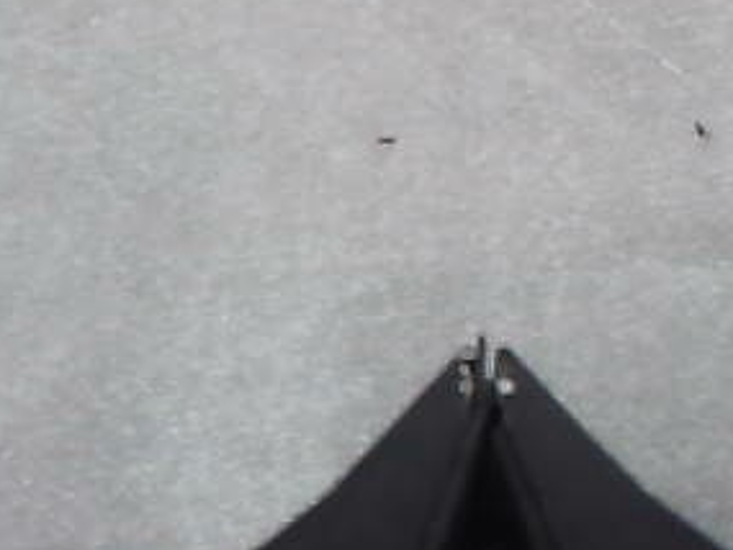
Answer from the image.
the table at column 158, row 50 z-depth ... 30.5 centimetres
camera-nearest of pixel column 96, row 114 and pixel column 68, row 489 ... Pixel column 68, row 489
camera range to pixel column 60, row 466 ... 22.5 centimetres
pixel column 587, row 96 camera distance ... 26.9 centimetres
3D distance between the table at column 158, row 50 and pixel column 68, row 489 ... 12.7 centimetres
